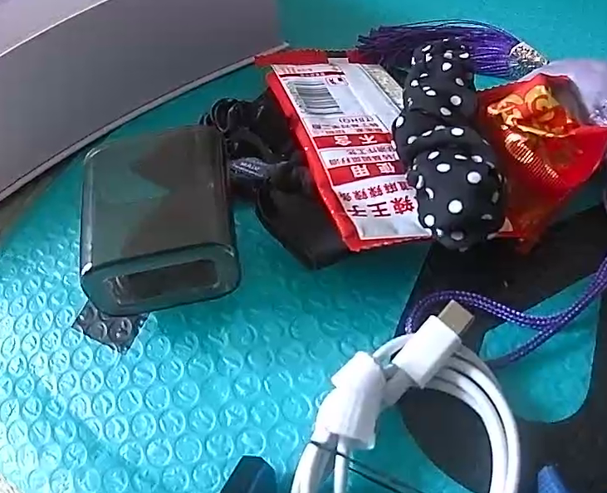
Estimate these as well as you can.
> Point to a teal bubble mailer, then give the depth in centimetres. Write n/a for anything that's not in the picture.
(83, 391), 16.5 centimeters
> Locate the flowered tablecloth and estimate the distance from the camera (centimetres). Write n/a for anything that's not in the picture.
n/a
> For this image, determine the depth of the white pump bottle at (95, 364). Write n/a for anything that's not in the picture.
n/a
